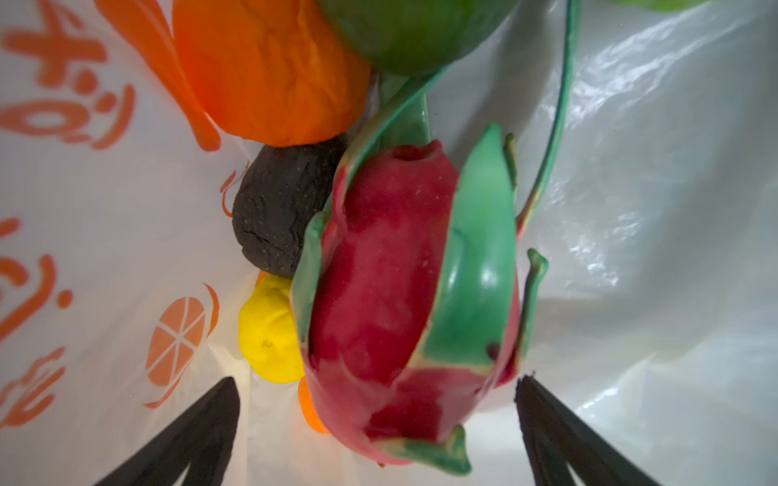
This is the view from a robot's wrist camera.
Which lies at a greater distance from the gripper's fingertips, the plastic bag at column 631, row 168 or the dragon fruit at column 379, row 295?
The plastic bag

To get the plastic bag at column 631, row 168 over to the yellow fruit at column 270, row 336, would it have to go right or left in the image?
Left

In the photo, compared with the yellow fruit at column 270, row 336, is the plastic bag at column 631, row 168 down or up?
Up

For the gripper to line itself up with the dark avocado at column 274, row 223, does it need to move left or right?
Left

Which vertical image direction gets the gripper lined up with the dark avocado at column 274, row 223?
Up

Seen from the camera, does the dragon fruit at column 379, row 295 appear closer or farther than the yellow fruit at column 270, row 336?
Closer

